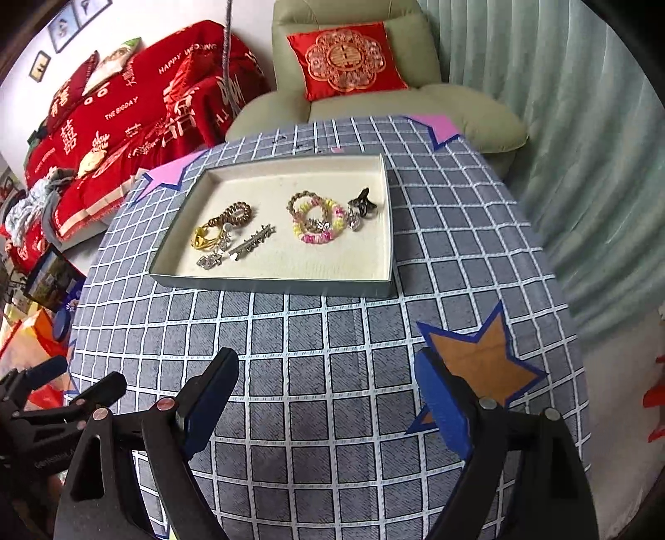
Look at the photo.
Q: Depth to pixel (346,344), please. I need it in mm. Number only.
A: 234
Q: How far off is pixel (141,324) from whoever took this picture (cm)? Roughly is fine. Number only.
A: 27
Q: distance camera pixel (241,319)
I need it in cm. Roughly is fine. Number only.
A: 26
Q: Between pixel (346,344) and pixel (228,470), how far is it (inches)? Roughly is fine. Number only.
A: 7
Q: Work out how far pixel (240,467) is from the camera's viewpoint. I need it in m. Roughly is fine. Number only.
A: 0.18
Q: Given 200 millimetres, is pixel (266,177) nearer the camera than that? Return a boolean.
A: false
